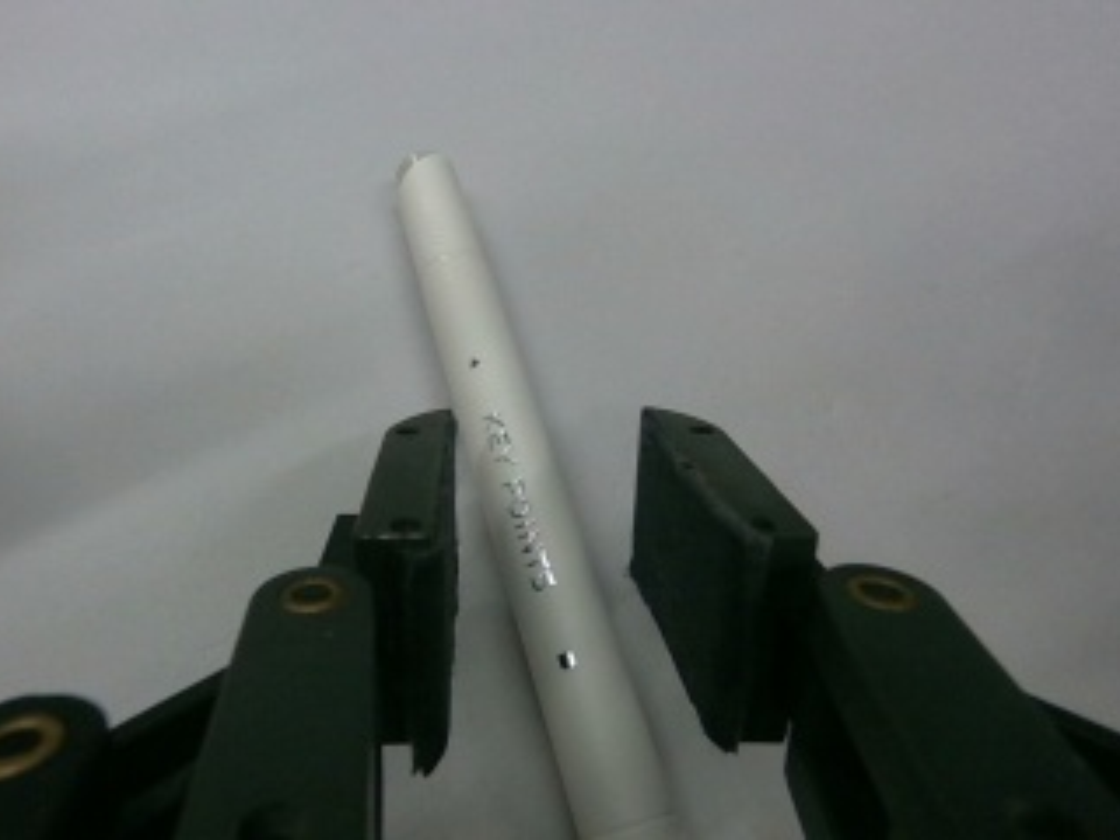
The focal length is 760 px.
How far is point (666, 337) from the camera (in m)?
0.139
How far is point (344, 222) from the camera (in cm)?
15.2
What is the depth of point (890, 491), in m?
0.124
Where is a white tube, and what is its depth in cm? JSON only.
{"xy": [607, 757], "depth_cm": 8.4}
